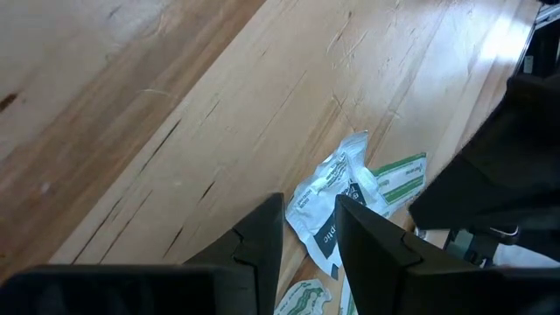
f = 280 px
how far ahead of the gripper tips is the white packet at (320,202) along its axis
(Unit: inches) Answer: 0.4 in
